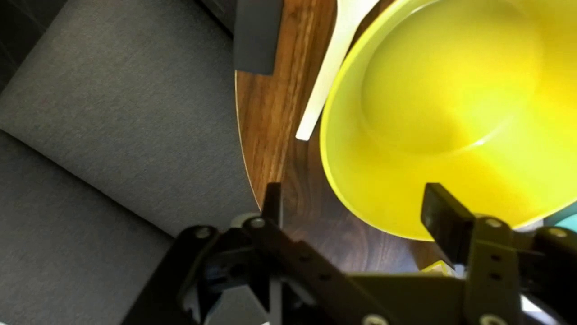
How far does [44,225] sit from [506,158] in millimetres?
1160

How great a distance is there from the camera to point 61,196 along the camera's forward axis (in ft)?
3.38

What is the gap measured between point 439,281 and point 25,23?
1.57 metres

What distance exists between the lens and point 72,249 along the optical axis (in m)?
1.00

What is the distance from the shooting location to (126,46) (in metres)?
0.85

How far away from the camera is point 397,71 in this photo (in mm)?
221

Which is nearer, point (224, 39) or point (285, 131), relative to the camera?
point (285, 131)

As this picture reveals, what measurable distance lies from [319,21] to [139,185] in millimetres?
1049

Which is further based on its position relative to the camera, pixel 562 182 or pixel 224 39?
pixel 224 39

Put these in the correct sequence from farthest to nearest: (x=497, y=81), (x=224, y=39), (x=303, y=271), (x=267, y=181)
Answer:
1. (x=224, y=39)
2. (x=267, y=181)
3. (x=497, y=81)
4. (x=303, y=271)

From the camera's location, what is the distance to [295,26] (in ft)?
0.68

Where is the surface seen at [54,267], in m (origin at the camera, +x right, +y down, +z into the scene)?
(-0.687, 0.300, 0.961)

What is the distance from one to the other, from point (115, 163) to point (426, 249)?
100.0 cm

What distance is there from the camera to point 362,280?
0.302ft

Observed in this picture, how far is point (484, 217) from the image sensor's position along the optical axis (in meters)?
0.12

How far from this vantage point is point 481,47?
0.21 meters

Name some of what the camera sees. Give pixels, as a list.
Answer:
- spoon (331, 68)

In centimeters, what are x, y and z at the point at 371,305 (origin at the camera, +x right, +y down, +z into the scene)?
(1.8, 3.1, 7.3)
